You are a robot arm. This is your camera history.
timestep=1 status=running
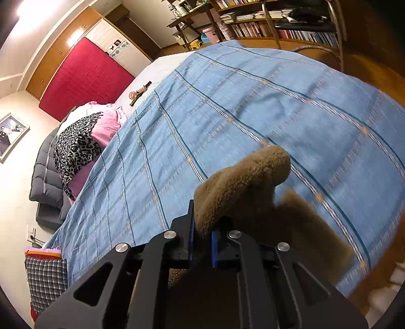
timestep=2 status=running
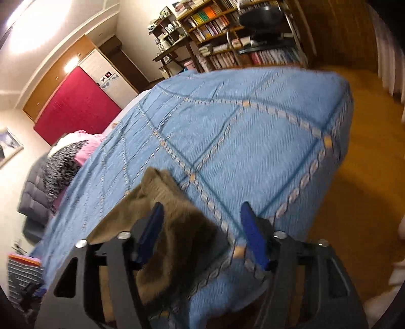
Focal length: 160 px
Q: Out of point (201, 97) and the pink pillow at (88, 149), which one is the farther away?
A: The pink pillow at (88, 149)
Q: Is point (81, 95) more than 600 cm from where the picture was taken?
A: No
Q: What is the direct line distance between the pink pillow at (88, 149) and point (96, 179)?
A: 94.4 cm
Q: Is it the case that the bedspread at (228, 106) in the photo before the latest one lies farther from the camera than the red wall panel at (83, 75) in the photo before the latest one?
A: No
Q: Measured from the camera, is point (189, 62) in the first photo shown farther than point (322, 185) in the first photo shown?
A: Yes
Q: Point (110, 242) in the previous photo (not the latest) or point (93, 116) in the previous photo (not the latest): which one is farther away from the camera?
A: Point (93, 116) in the previous photo (not the latest)
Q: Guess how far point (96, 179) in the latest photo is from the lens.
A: 54.9 cm
